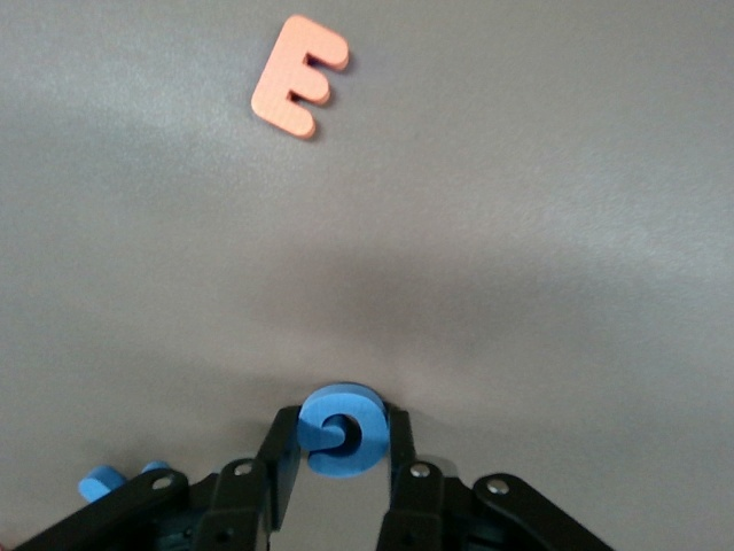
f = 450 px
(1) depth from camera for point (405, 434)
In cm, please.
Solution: 14.2 cm
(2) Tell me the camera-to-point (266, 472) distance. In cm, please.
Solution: 12.1 cm
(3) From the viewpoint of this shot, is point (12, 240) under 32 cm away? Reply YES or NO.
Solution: YES
